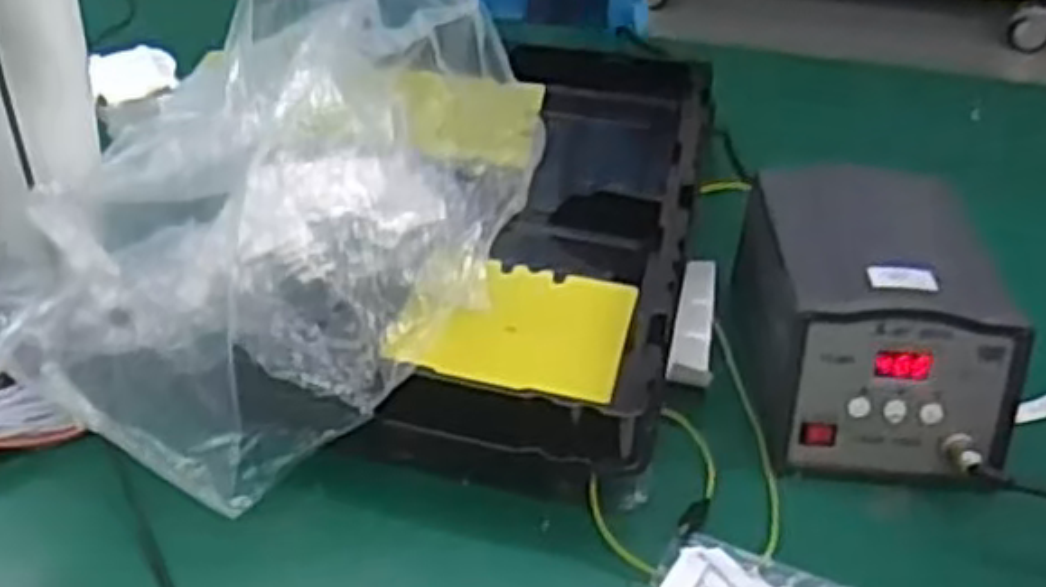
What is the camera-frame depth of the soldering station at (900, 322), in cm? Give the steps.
Edges: (880, 167), (880, 480)
True span across the line of sight ≈ 18.9 cm
Span in the image = 480 - 167 = 313 px
Focal length ≈ 1210 px
Depth = focal length × true span / span in the image = 1210 × 18.9 / 313 = 73.1 cm
